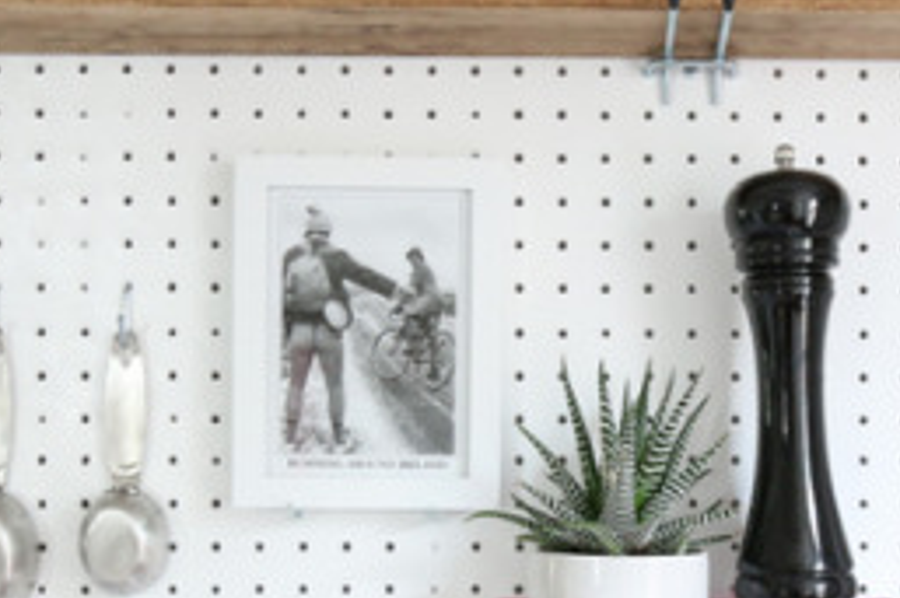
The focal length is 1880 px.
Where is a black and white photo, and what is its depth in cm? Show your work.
Position in the image: (362, 333)
Edges: (358, 159), (369, 508)
Span in pixels = √((369 - 358)² + (508 - 159)²) = 349 px
Physical span ≈ 20.7 cm
Depth = focal length × physical span / span in pixels = 1880 × 20.7 / 349 = 111.5 cm
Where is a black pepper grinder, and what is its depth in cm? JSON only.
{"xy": [789, 456], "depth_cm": 105.1}
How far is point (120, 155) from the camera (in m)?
1.118
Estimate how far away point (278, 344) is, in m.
1.108
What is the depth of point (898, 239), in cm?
112.4
